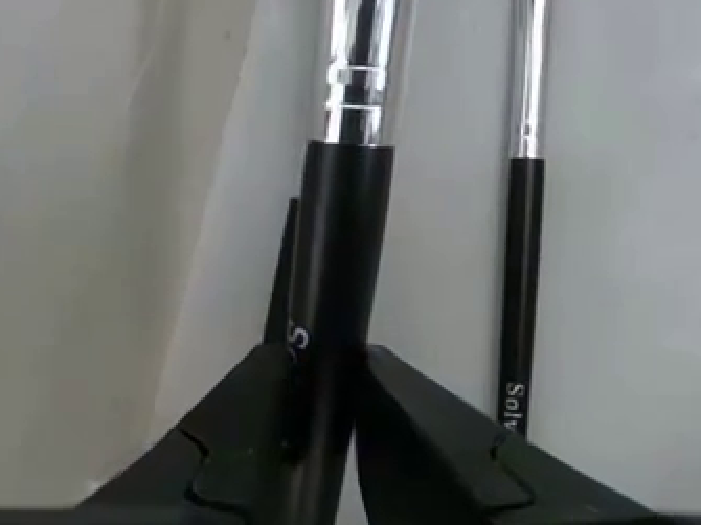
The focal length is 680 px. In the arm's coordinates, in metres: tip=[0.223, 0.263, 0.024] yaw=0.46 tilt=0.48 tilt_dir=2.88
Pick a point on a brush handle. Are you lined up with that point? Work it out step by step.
Brush handle: pixel (528, 168)
Where the gripper would land: (321, 373)
Offset right in the picture ~ 0.030 m
Offset up in the picture ~ 0.034 m
Picture right, in the arm's axes = (cos(yaw), sin(yaw)) = (cos(0.46), sin(0.46)) = (0.896, 0.444)
Picture up, in the arm's axes = (-sin(yaw), cos(yaw)) = (-0.444, 0.896)
Move = offset right * picture right + offset up * picture up = 0.030 * (0.896, 0.444) + 0.034 * (-0.444, 0.896) = (0.012, 0.044) m
Goal = tip + move = (0.223, 0.263) + (0.012, 0.044) = (0.235, 0.307) m
Length of the move = sqrt(0.012**2 + 0.044**2) = 0.046 m
Lined up (within 0.02 m)? 0.046 >= 0.02, so no
